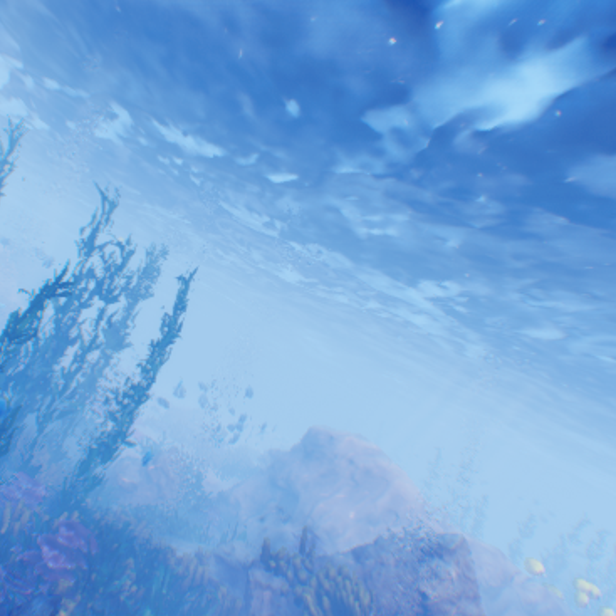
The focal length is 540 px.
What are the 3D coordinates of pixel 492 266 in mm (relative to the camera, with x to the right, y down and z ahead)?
(6007, -1502, 19192)

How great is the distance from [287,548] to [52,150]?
2712 centimetres

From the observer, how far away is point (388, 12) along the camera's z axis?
9.78 meters

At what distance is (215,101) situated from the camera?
15.9 meters

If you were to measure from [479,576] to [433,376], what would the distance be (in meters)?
28.3

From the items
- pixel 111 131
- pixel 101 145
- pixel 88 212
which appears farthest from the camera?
pixel 88 212

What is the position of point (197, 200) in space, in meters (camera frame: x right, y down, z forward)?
(-6.02, -5.80, 27.79)

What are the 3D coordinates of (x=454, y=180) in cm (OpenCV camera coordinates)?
(371, -342, 1471)

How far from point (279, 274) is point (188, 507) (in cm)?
1806

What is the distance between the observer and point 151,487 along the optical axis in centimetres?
2021

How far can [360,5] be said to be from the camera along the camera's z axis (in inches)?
389

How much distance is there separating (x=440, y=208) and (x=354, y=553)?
32.0 feet

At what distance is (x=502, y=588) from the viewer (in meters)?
18.2

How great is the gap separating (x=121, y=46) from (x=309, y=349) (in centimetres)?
6276

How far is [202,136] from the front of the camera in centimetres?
1906

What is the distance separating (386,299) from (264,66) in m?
18.5

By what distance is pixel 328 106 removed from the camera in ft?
44.8

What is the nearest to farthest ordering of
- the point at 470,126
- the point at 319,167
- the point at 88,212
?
the point at 470,126
the point at 319,167
the point at 88,212

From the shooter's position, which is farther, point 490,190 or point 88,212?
point 88,212

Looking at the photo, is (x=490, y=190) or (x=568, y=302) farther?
(x=568, y=302)

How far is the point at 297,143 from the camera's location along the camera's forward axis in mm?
16375

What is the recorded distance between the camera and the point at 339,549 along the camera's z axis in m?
19.4

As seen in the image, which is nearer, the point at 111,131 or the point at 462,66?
the point at 462,66
